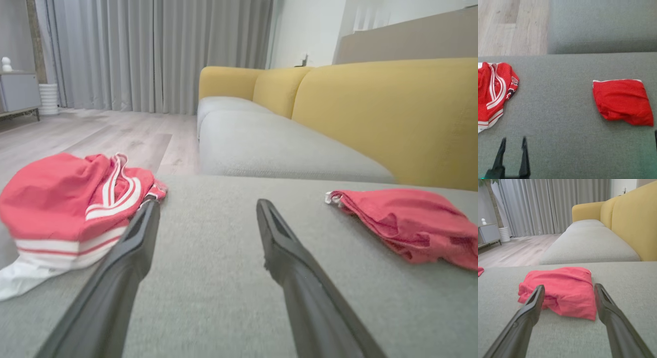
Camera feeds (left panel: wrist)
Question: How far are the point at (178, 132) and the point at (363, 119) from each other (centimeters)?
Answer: 189.9

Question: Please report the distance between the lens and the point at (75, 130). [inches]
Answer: 87.2

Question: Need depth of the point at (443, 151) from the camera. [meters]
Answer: 0.729

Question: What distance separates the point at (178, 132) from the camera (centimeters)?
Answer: 254.0

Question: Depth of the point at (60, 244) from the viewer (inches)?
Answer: 8.0

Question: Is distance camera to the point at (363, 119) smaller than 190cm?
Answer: Yes.

